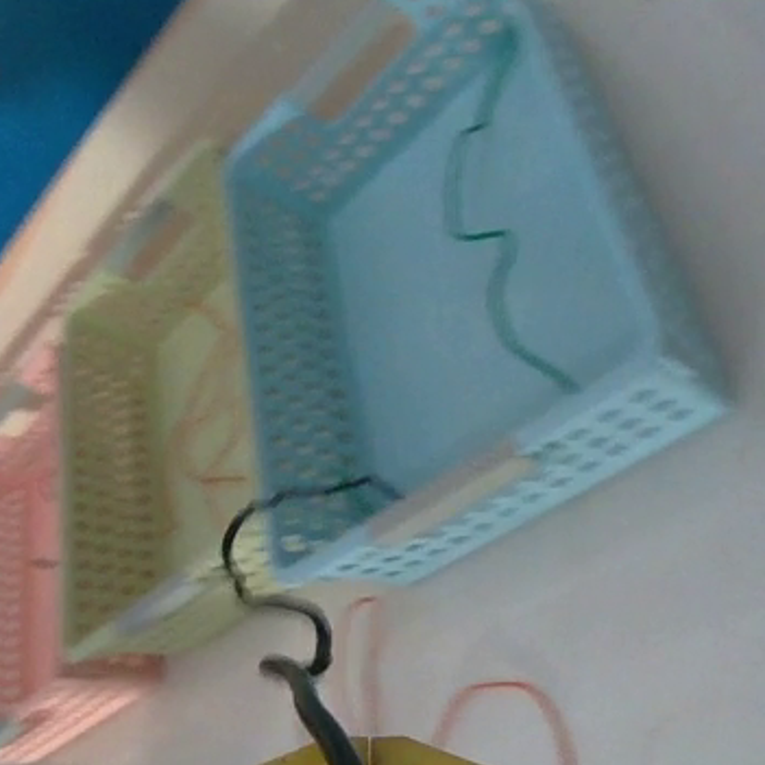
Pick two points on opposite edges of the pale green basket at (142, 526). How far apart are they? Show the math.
Actual span ≈ 30.1 cm
Opposite edges: (155, 204), (162, 653)
Apparent span = sqrt((162 - 155)^2 + (653 - 204)^2) = 449 px
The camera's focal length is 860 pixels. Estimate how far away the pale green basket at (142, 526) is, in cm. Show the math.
Depth = focal length * actual span / apparent span = 860 * 30.1 / 449 = 57.7 cm
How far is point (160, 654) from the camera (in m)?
0.563
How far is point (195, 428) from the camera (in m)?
0.633
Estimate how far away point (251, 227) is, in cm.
51.7
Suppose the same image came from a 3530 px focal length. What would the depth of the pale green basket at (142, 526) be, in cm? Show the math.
Depth = focal length * actual span / apparent span = 3530 * 30.1 / 449 = 236.6 cm
